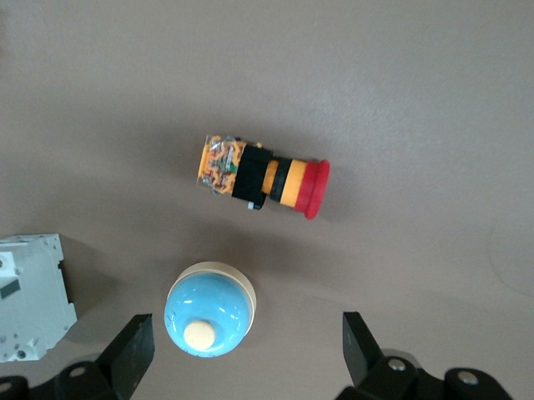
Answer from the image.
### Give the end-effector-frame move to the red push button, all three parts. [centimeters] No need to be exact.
I'd say 1 centimeter to the right, 7 centimeters up and 4 centimeters forward.

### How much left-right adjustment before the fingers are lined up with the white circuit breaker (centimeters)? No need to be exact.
14 centimeters to the left or so.

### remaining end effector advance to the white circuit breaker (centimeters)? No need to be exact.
Close to 4 centimeters.

